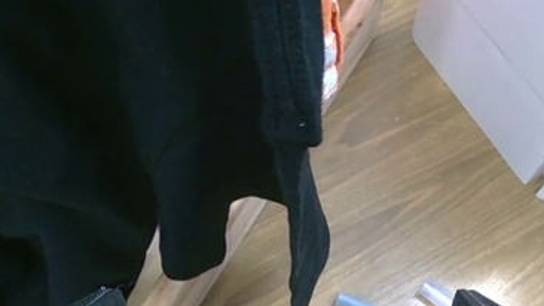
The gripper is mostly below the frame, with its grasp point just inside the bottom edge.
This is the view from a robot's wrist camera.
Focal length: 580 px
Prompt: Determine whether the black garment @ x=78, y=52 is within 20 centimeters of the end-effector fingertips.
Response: Yes

